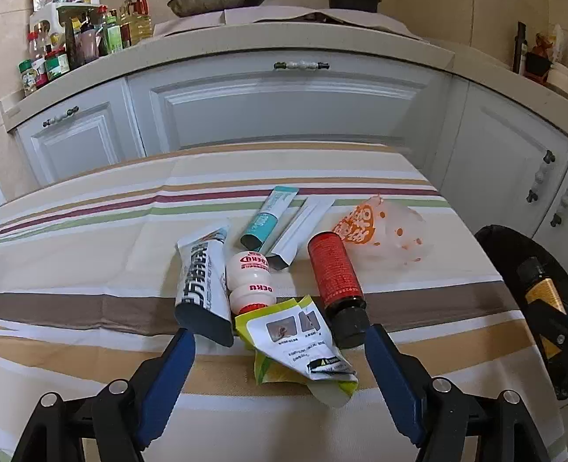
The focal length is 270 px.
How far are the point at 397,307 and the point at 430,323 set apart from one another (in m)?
0.02

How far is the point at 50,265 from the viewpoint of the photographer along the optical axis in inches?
7.08

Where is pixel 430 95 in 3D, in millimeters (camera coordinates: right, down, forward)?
(384, -370, 576)

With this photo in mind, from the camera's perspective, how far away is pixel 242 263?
5.76 inches

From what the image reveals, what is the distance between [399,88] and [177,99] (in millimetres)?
531

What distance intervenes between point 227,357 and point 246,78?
0.57 metres

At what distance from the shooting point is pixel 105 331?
13.5 centimetres

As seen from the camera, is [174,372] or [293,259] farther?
[293,259]

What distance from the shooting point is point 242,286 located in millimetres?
134

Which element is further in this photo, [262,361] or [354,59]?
[354,59]

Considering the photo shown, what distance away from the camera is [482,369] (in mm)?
112

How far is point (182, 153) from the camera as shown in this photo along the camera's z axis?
32.9 centimetres

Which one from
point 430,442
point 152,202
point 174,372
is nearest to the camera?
point 430,442

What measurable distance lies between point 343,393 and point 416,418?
0.06m

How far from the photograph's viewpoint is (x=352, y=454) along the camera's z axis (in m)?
0.09

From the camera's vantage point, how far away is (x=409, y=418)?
0.06 meters

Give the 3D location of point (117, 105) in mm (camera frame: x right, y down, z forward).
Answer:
(-381, -305, 492)

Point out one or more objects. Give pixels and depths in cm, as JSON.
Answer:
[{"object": "small white bottle", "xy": [251, 286], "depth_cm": 13.5}, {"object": "red bottle", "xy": [335, 281], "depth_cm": 14.4}, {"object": "torn packet", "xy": [302, 349], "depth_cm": 10.4}]
